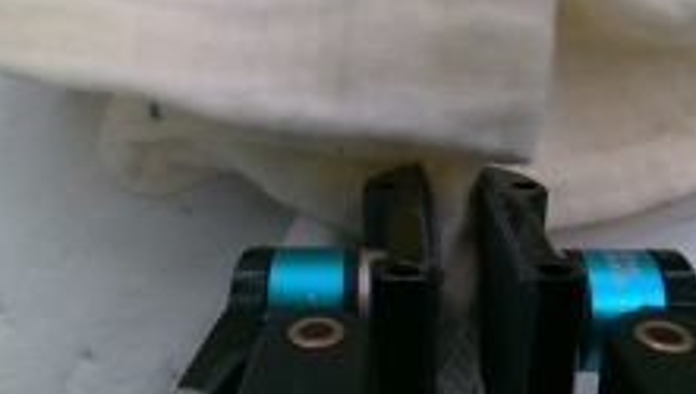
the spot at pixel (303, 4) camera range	9 centimeters.
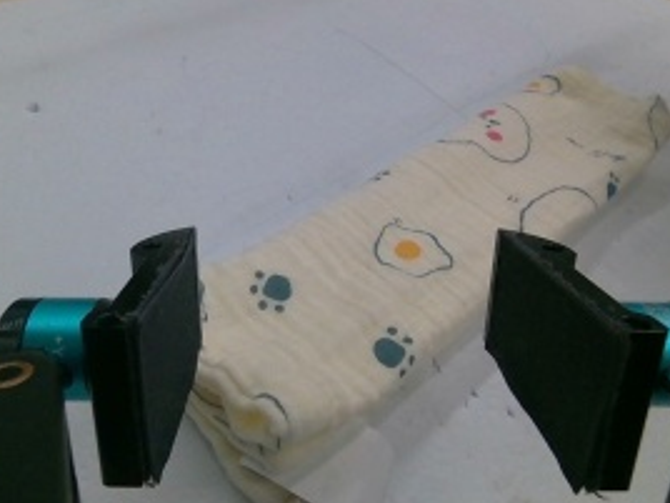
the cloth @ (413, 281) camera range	20 centimeters.
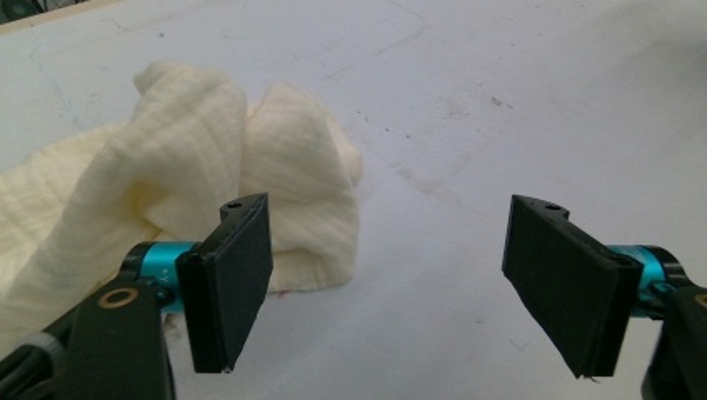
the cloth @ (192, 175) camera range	13 centimeters.
